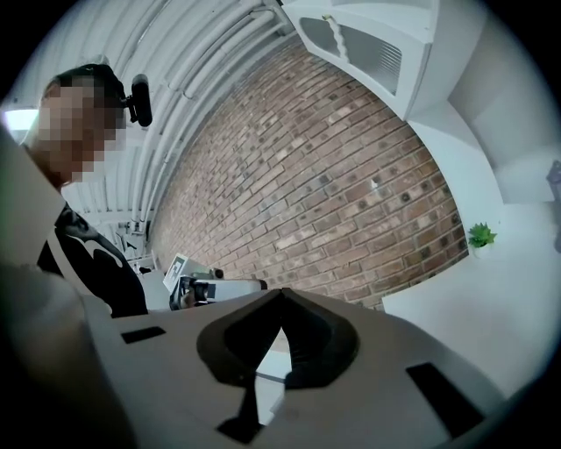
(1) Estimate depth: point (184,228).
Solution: 124.6 centimetres.
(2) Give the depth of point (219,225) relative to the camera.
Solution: 93.0 centimetres.
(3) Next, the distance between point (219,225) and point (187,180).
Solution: 75.0 centimetres.
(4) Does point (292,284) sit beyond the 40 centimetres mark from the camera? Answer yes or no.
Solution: Yes.
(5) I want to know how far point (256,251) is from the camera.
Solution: 77.4 centimetres.
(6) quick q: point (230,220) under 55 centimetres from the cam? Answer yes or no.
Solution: No.
